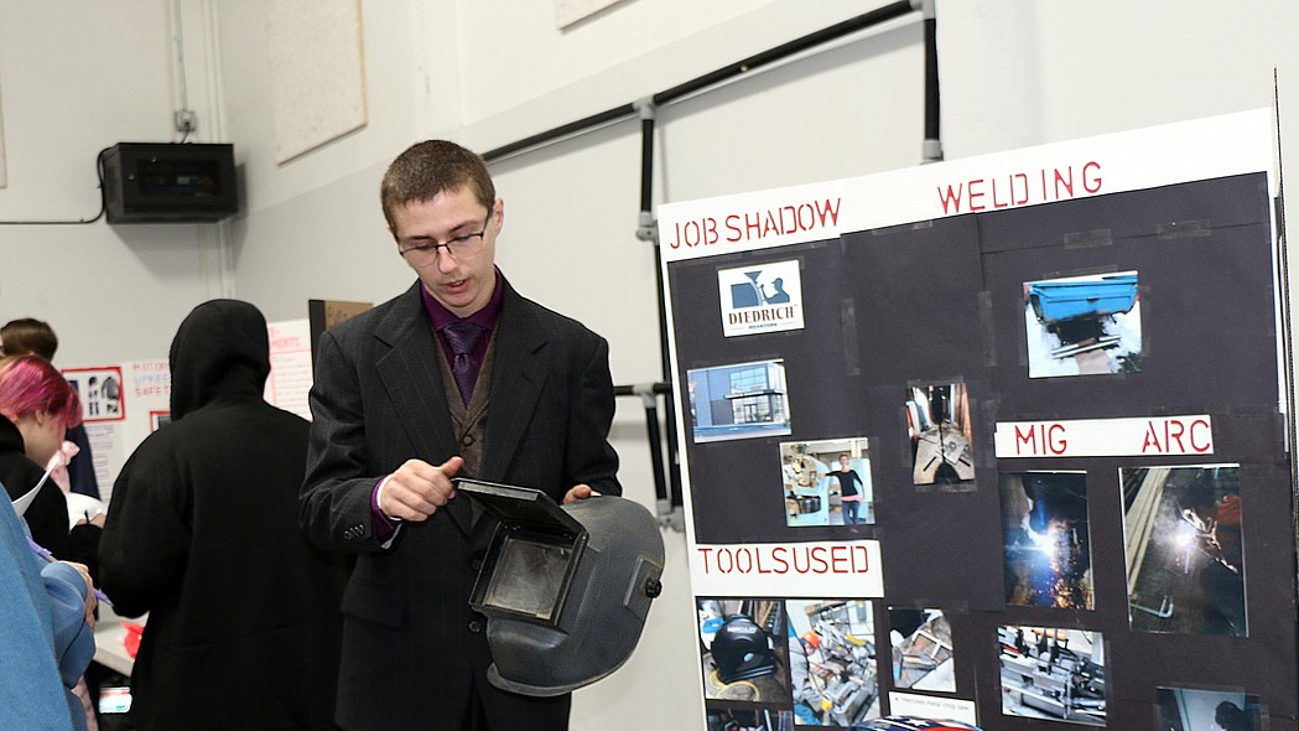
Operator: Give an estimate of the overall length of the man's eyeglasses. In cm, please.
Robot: about 13 cm
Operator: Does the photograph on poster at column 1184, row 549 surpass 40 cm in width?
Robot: no
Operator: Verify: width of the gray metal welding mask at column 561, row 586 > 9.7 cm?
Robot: yes
